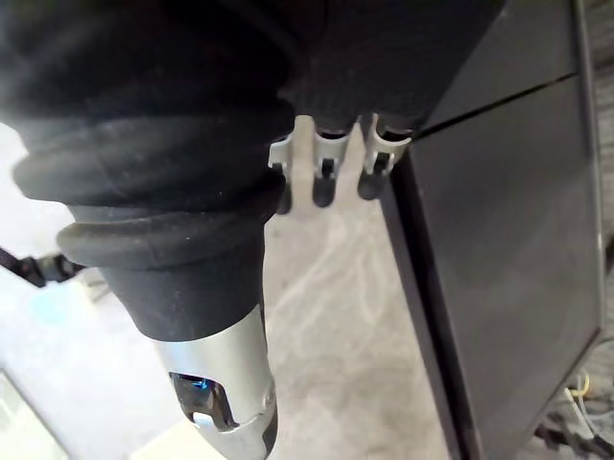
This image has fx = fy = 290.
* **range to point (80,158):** 5 cm.
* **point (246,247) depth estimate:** 6 cm.
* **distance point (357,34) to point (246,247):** 5 cm.
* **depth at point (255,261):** 7 cm.
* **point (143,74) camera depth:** 4 cm.
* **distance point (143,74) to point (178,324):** 5 cm.
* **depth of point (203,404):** 8 cm.
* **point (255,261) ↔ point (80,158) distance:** 4 cm.
